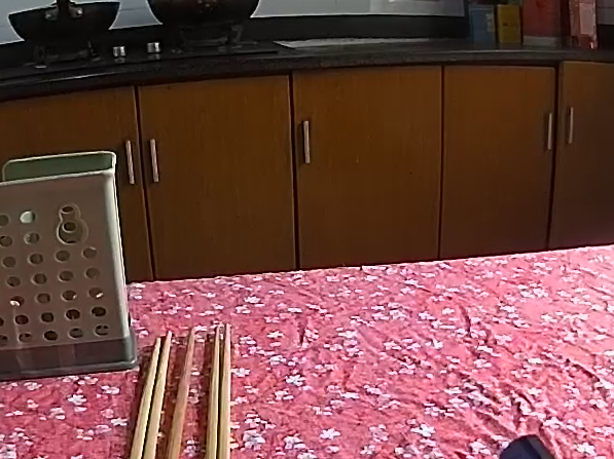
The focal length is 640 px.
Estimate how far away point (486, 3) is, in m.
1.937
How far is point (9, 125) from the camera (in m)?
1.465
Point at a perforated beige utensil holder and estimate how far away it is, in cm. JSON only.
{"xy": [27, 249], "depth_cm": 40.1}
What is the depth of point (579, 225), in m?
1.799
